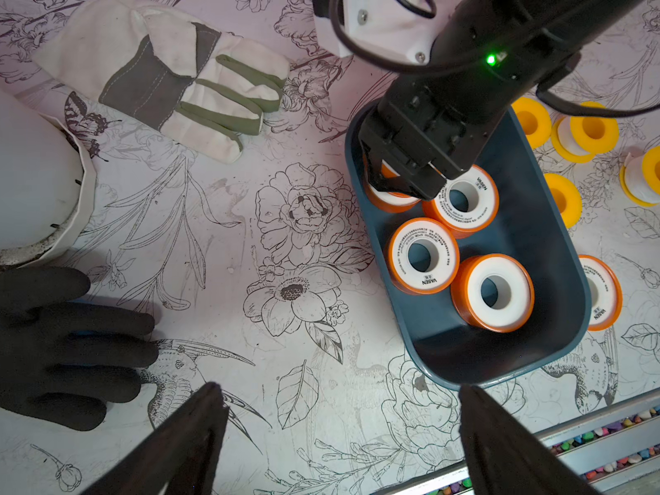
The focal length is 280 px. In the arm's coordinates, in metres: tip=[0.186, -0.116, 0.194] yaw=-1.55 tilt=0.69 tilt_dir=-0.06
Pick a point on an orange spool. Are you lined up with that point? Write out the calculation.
Orange spool: pixel (388, 203)
Spot straight below the gripper: (331, 339)
Error right in the picture ≈ 0.057 m
Error up in the picture ≈ 0.127 m
Picture right, in the arm's axes = (cos(yaw), sin(yaw)) = (cos(-1.55), sin(-1.55)) = (0.021, -1.000)
Picture up, in the arm's axes = (-sin(yaw), cos(yaw)) = (1.000, 0.021)
Move = error right × picture right + error up × picture up = 0.057 × (0.021, -1.000) + 0.127 × (1.000, 0.021) = (0.128, -0.054) m
New position = tip + move = (0.186, -0.116) + (0.128, -0.054) = (0.314, -0.170) m
Length of the move = √(0.128² + (-0.054)²) = 0.139 m
Lined up (within 0.02 m)? 0.139 ≥ 0.02, so no
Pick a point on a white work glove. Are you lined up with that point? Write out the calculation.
White work glove: pixel (166, 77)
Spot straight below the gripper: (331, 339)
Error right in the picture ≈ -0.189 m
Error up in the picture ≈ 0.268 m
Picture right, in the arm's axes = (cos(yaw), sin(yaw)) = (cos(-1.55), sin(-1.55)) = (0.021, -1.000)
Picture up, in the arm's axes = (-sin(yaw), cos(yaw)) = (1.000, 0.021)
Move = error right × picture right + error up × picture up = -0.189 × (0.021, -1.000) + 0.268 × (1.000, 0.021) = (0.264, 0.195) m
New position = tip + move = (0.186, -0.116) + (0.264, 0.195) = (0.450, 0.079) m
Length of the move = √(0.264² + 0.195²) = 0.328 m
Lined up (within 0.02 m)? 0.328 ≥ 0.02, so no
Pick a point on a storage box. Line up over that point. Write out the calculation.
Storage box: pixel (444, 347)
Spot straight below the gripper: (331, 339)
Error right in the picture ≈ 0.114 m
Error up in the picture ≈ -0.008 m
Picture right, in the arm's axes = (cos(yaw), sin(yaw)) = (cos(-1.55), sin(-1.55)) = (0.021, -1.000)
Picture up, in the arm's axes = (-sin(yaw), cos(yaw)) = (1.000, 0.021)
Move = error right × picture right + error up × picture up = 0.114 × (0.021, -1.000) + (-0.008) × (1.000, 0.021) = (-0.006, -0.114) m
New position = tip + move = (0.186, -0.116) + (-0.006, -0.114) = (0.180, -0.230) m
Length of the move = √((-0.006)² + (-0.114)²) = 0.114 m
Lined up before the move (within 0.02 m)? 0.114 ≥ 0.02, so no
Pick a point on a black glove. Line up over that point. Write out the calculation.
Black glove: pixel (46, 343)
Spot straight below the gripper: (331, 339)
Error right in the picture ≈ -0.246 m
Error up in the picture ≈ 0.000 m
Picture right, in the arm's axes = (cos(yaw), sin(yaw)) = (cos(-1.55), sin(-1.55)) = (0.021, -1.000)
Picture up, in the arm's axes = (-sin(yaw), cos(yaw)) = (1.000, 0.021)
Move = error right × picture right + error up × picture up = -0.246 × (0.021, -1.000) + 0.000 × (1.000, 0.021) = (-0.005, 0.246) m
New position = tip + move = (0.186, -0.116) + (-0.005, 0.246) = (0.181, 0.130) m
Length of the move = √((-0.005)² + 0.246²) = 0.246 m
Lined up before the move (within 0.02 m)? 0.246 ≥ 0.02, so no
